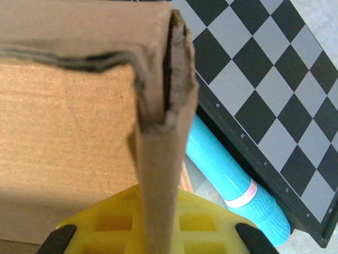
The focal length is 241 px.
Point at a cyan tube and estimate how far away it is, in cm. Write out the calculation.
Location: (233, 183)
Opposite edges: (221, 196), (246, 173)
Size in the image = √((246 − 221)² + (196 − 173)²) = 34 px
Real size ≈ 3.4 cm
Depth = focal length × real size ÷ size in the image = 241 × 3.4 ÷ 34 = 24.1 cm
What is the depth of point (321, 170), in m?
0.268
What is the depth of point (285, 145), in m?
0.251
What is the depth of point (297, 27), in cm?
27.8
